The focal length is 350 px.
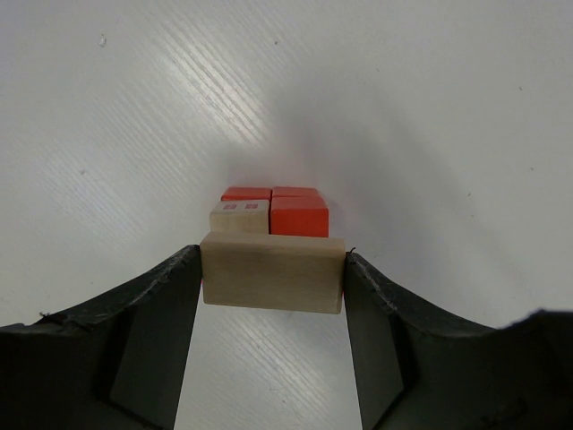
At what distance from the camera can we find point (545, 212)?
0.245 meters

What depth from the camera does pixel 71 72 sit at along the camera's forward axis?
215mm

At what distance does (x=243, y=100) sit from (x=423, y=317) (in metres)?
0.182

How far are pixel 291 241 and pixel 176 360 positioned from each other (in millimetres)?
62

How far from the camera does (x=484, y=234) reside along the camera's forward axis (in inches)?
9.77

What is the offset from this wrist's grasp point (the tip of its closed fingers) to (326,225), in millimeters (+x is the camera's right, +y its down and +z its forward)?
(27, -13, 33)

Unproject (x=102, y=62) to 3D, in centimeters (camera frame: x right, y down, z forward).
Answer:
(-11.3, -9.6, 21.4)

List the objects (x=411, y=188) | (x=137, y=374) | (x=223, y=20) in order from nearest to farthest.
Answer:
(x=137, y=374)
(x=223, y=20)
(x=411, y=188)

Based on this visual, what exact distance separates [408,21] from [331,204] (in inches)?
4.78

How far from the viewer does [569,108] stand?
22.7 centimetres

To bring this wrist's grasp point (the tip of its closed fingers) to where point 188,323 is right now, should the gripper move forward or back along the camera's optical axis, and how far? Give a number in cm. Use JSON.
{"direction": "back", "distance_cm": 2.1}

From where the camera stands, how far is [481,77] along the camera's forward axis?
220 mm

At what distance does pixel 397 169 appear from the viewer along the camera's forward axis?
0.769ft

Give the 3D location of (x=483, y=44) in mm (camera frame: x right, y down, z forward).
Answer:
(122, -108, 215)

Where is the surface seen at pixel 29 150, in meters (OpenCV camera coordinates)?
(-0.168, -0.044, 0.227)

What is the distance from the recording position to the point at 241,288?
14.8 centimetres

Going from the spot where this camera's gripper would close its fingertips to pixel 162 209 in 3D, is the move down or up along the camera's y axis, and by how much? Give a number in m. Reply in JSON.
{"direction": "up", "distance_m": 0.023}

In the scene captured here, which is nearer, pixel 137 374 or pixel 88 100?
pixel 137 374

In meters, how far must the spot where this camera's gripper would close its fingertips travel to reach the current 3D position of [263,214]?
0.037

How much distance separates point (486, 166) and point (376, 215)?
0.080 meters

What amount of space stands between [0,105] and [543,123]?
13.74 inches

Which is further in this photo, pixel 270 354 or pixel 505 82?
pixel 270 354

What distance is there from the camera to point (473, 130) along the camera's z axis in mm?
229

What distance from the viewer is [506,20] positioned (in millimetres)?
212

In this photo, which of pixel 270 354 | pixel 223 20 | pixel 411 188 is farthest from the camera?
pixel 270 354

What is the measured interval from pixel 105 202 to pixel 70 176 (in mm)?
27
